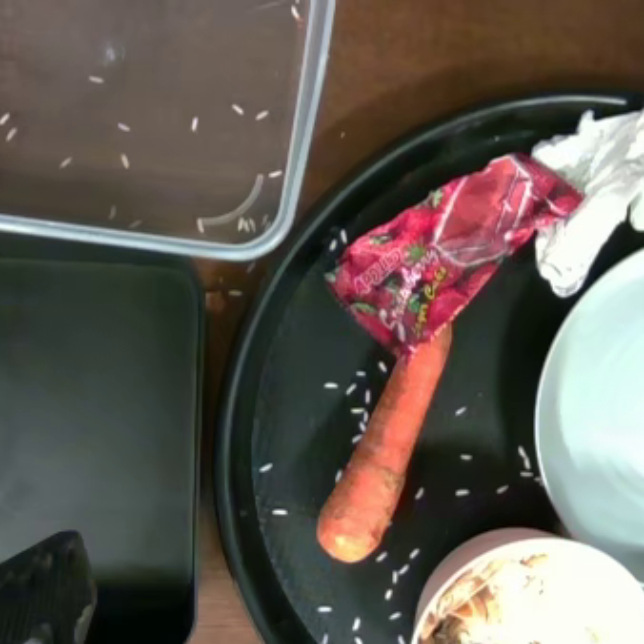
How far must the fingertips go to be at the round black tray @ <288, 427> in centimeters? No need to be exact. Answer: 22 centimetres
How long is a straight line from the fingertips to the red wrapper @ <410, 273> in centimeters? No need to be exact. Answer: 22 centimetres
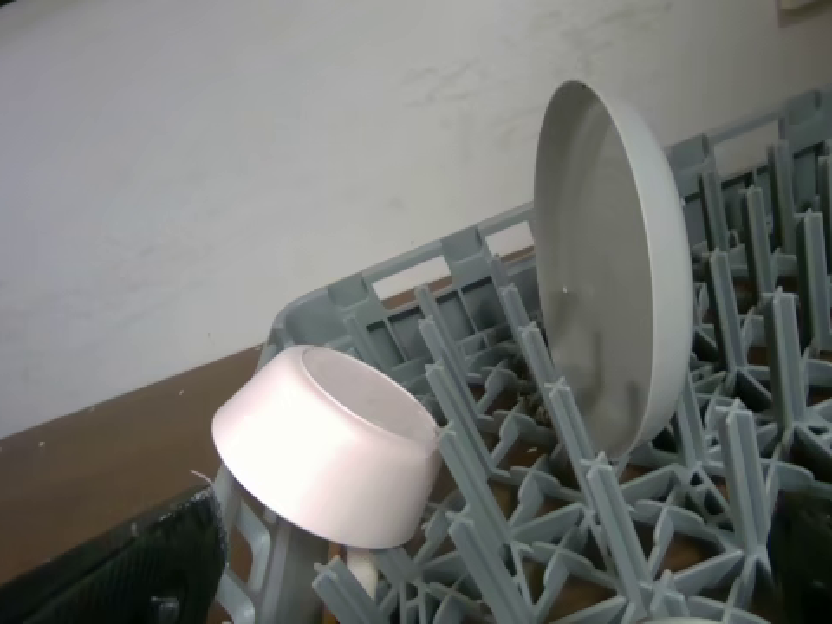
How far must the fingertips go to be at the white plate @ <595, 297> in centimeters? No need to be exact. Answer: 25 centimetres
